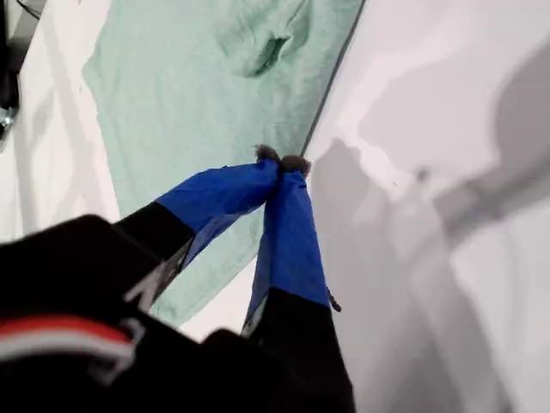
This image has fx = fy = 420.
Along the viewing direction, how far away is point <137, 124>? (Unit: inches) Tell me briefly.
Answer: The distance from the camera to point <137, 124> is 13.4 in.
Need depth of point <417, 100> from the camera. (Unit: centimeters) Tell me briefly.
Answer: Along the camera's viewing axis, point <417, 100> is 19.1 cm out.
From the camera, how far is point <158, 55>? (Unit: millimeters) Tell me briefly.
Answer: Measured from the camera, point <158, 55> is 314 mm away.
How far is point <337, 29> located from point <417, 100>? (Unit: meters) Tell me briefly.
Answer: The distance of point <337, 29> from point <417, 100> is about 0.056 m.
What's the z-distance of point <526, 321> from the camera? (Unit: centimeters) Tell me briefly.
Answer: Point <526, 321> lies at roughly 16.5 cm from the camera.
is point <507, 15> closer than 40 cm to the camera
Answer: Yes
